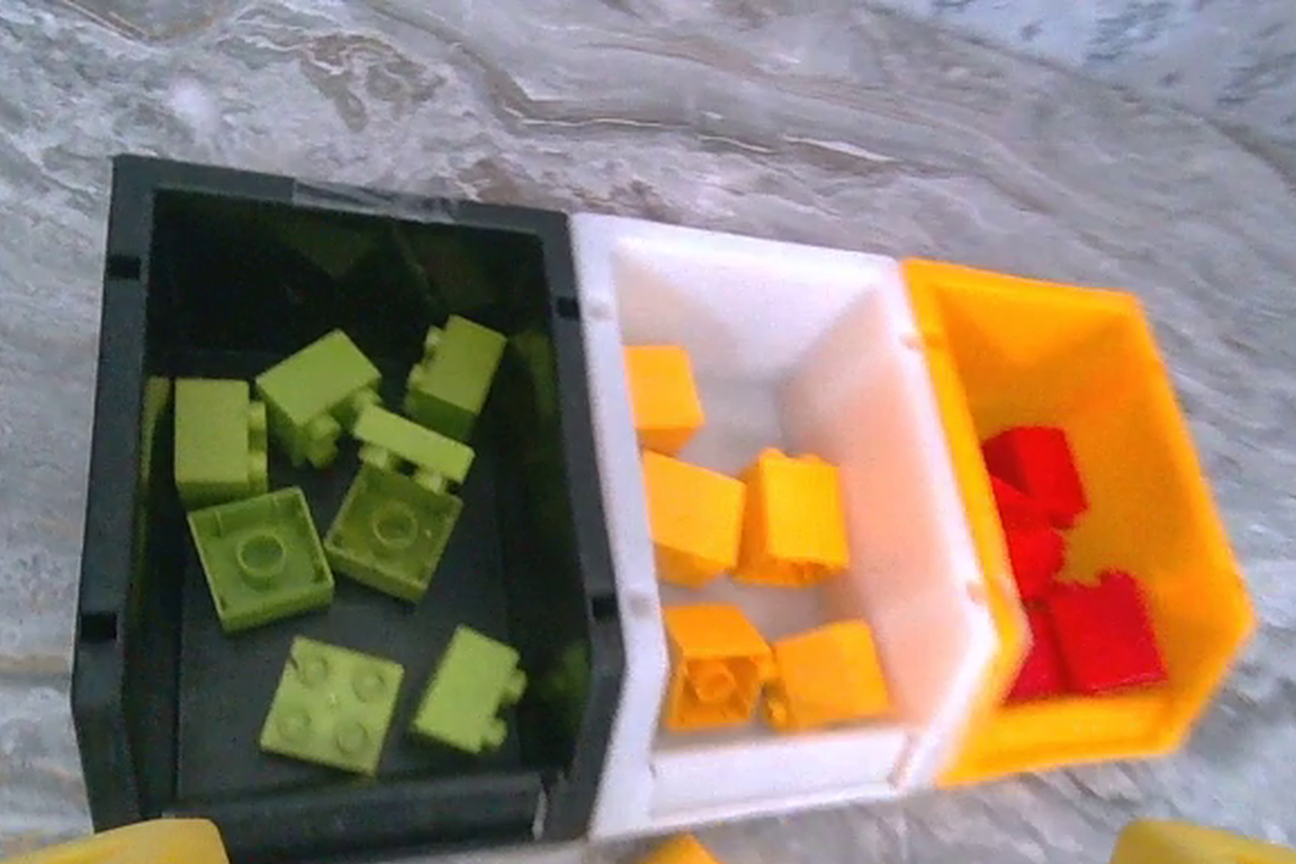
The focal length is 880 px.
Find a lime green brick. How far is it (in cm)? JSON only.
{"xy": [221, 427], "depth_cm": 25.0}
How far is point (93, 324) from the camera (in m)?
0.281
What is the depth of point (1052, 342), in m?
0.356
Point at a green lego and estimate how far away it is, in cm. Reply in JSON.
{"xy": [266, 566], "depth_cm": 25.4}
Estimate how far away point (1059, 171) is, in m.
0.505
